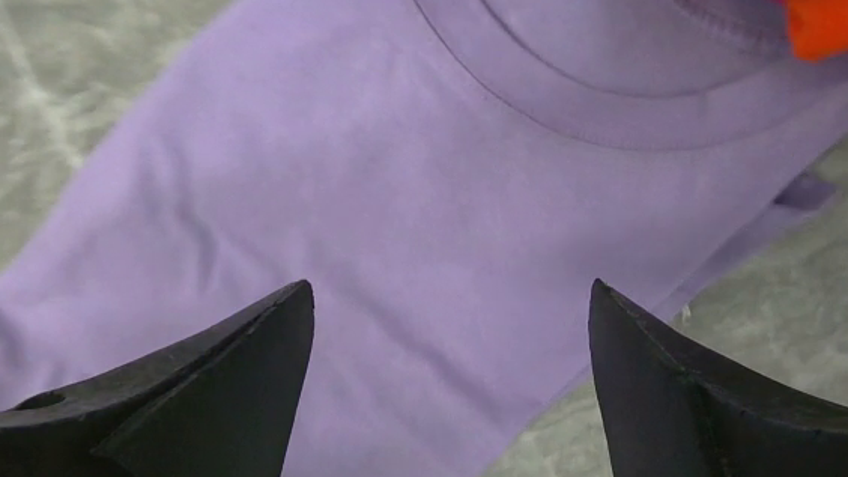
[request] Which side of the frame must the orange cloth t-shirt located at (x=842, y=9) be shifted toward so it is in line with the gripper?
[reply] Left
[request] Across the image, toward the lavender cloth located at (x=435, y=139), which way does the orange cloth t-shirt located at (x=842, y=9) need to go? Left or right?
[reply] Left
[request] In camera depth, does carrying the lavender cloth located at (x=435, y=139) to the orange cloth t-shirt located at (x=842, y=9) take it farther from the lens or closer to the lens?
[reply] Closer
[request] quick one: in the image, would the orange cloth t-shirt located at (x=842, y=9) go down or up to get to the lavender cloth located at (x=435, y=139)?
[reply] Down
